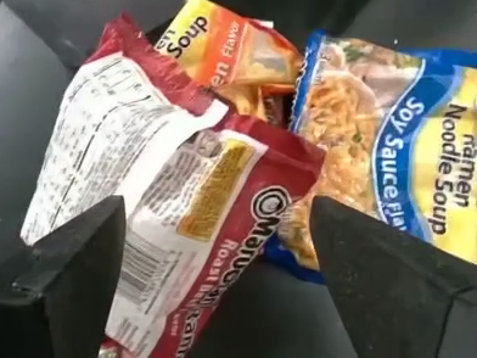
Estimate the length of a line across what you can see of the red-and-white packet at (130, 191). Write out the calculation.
Real size ≈ 9.9 cm
Edges: (51, 137), (243, 268)
Size in pixels = √((243 - 51)² + (268 - 137)²) = 232 px
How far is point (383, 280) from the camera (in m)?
0.07
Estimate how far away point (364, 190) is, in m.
0.19
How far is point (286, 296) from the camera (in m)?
0.20
